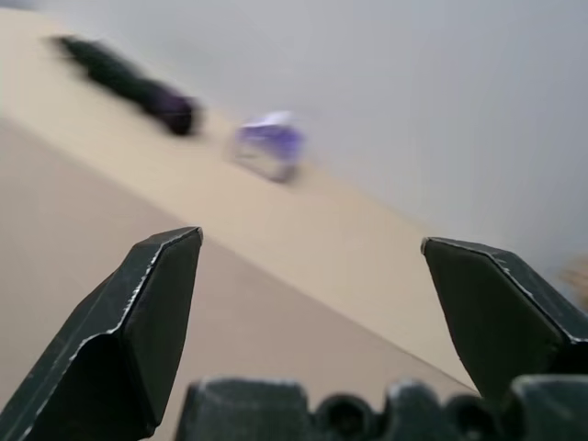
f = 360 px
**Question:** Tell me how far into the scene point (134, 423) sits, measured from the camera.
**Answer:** 2.5 in

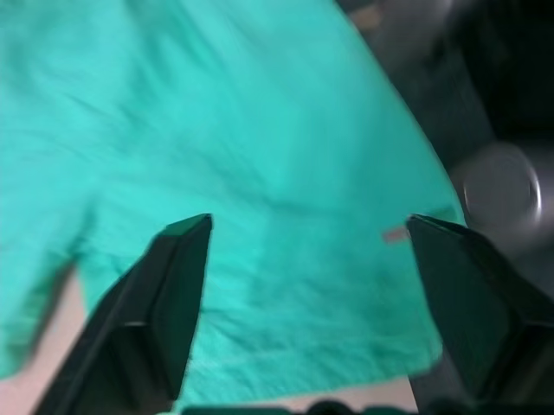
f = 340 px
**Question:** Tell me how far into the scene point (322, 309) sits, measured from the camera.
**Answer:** 7.0 in

